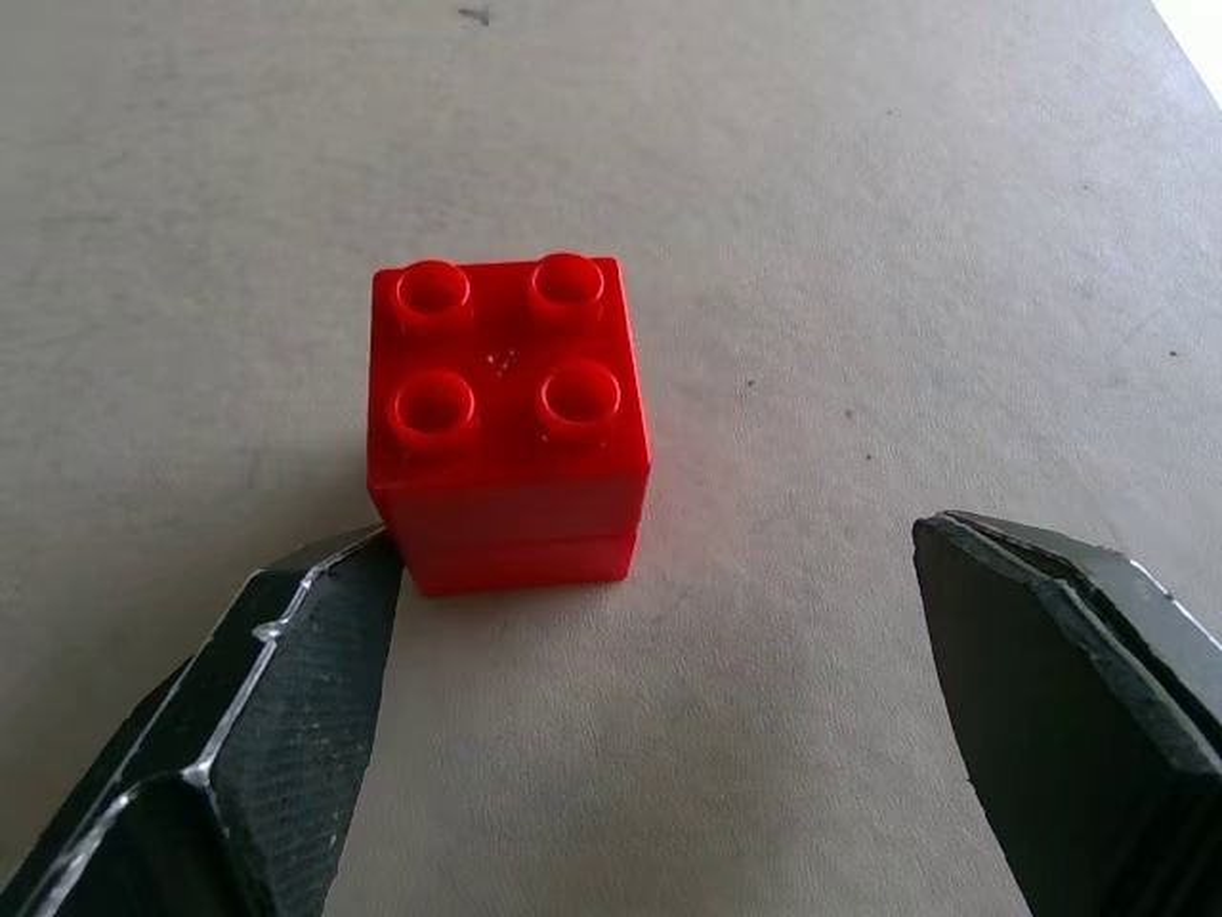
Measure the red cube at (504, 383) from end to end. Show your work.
Physical size ≈ 4.3 cm
Edges: (499, 265), (515, 585)
Size in the image = sqrt((515 - 499)^2 + (585 - 265)^2) = 320 px
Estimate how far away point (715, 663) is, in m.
0.10
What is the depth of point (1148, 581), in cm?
6.9
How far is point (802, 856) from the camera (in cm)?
9.2
